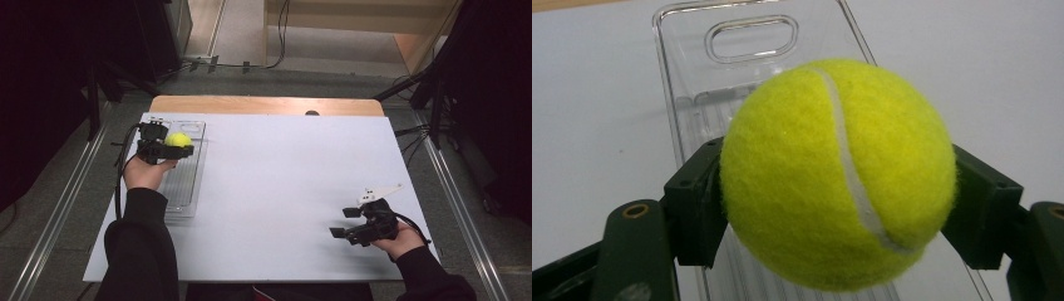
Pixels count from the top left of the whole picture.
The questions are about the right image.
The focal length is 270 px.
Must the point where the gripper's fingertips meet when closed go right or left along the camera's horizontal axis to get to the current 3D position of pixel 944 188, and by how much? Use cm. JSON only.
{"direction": "right", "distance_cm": 2.7}

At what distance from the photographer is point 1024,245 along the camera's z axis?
0.07 m

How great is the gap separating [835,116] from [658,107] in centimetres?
17.9

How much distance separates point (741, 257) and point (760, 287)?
2.1cm

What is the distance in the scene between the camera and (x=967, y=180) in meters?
0.08

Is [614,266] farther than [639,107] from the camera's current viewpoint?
No

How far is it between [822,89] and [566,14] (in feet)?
0.89

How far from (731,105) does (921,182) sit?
16.4 centimetres

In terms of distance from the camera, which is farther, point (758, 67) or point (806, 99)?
point (758, 67)

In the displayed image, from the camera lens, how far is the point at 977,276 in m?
0.18

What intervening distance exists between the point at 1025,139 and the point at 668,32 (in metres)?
0.28

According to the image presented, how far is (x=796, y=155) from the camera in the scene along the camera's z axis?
2.45 inches

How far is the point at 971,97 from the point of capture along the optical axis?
0.24 meters

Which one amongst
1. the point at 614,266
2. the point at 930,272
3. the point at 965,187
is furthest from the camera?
the point at 930,272

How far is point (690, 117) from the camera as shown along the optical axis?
0.20 m

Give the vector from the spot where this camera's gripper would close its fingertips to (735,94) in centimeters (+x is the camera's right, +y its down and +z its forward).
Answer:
(-5.7, -4.4, 9.4)

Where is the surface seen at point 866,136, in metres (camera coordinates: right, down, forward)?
(0.015, -0.003, 0.061)

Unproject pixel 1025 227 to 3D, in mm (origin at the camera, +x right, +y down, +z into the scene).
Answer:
(58, 20, 69)

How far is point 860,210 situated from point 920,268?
151mm

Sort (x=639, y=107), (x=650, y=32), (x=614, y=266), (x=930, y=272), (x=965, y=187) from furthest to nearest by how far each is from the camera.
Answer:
(x=650, y=32) → (x=639, y=107) → (x=930, y=272) → (x=965, y=187) → (x=614, y=266)

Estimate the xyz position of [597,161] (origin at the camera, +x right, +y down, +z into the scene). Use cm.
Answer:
(-13.5, 0.7, 18.3)

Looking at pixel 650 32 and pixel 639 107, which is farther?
pixel 650 32

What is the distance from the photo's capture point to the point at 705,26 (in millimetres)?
153

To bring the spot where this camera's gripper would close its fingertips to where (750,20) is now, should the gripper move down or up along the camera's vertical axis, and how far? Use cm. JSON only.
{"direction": "up", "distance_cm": 7.8}

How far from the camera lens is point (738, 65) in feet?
0.68

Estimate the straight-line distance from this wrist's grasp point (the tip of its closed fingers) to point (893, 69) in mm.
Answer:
163

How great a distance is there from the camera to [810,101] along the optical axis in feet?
0.21
